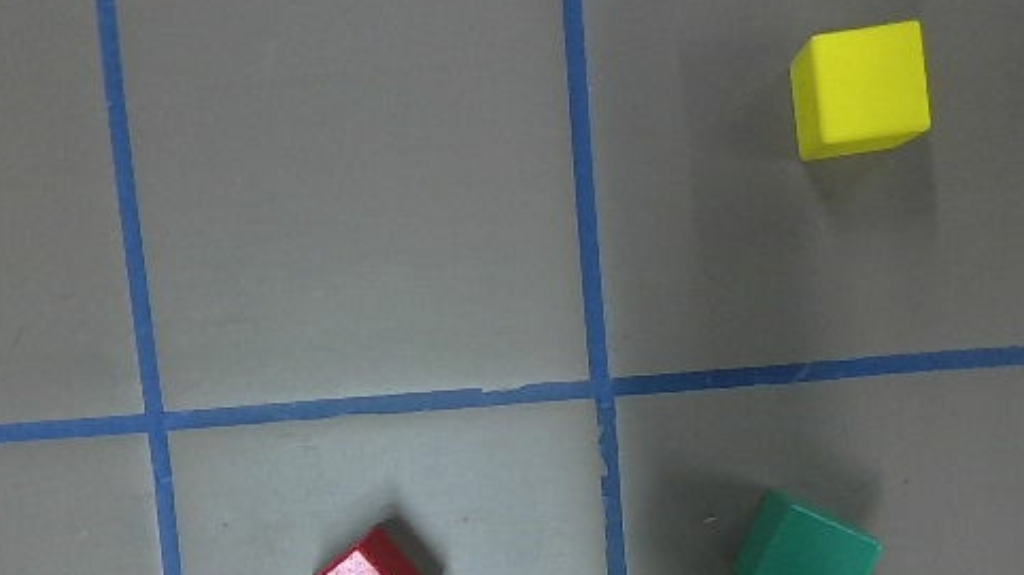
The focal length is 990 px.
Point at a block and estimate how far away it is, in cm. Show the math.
Pixel: (859, 81)
Edges: (793, 100), (924, 81)
Span in pixels = √((924 - 793)² + (100 - 81)²) = 132 px
Physical span ≈ 5.9 cm
Distance from the camera = focal length · physical span / span in pixels = 990 · 5.9 / 132 = 44.2 cm
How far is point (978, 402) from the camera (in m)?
0.507
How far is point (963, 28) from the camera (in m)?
0.490
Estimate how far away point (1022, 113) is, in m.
0.493
